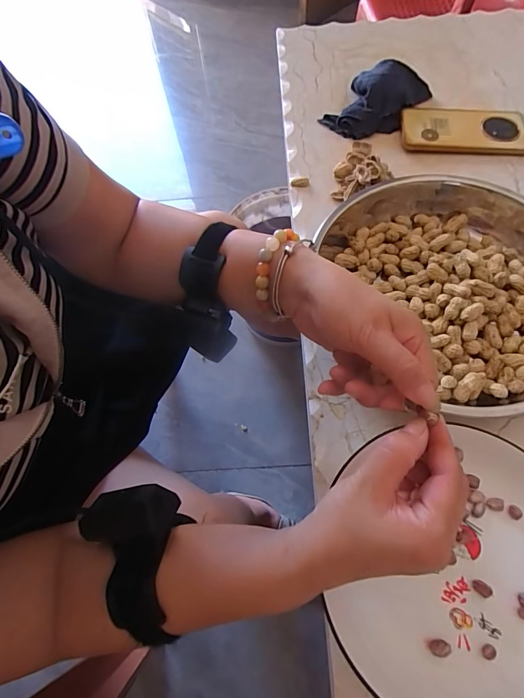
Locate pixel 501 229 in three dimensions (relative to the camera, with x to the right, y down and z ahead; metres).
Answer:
(0.268, -0.134, 0.415)

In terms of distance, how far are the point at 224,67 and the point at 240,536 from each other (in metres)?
1.803

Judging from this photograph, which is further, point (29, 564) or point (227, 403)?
point (227, 403)

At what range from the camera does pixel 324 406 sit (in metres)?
0.362

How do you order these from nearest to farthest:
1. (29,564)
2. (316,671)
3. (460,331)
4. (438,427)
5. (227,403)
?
(438,427), (29,564), (460,331), (316,671), (227,403)

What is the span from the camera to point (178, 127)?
54.31 inches

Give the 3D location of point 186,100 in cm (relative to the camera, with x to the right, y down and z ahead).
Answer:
(-28.8, -94.8, 141.6)

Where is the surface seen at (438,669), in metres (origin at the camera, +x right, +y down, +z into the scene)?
(0.124, 0.225, 0.260)

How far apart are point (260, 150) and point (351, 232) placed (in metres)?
0.984

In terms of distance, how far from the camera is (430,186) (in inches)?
16.87

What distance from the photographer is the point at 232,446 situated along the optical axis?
0.832m

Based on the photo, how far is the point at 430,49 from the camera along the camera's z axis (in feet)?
1.995

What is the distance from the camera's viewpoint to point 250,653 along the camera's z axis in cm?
67.7

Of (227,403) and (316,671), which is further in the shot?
(227,403)

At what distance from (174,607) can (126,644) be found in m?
0.050

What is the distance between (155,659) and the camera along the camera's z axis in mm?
674

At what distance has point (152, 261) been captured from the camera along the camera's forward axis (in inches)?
12.47

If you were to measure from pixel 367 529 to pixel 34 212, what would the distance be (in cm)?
29.6

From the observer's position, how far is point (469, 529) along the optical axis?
300 millimetres

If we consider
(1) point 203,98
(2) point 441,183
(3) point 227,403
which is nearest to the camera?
(2) point 441,183

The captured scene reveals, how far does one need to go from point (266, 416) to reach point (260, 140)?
0.983m

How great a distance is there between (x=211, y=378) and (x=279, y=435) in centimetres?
21.4
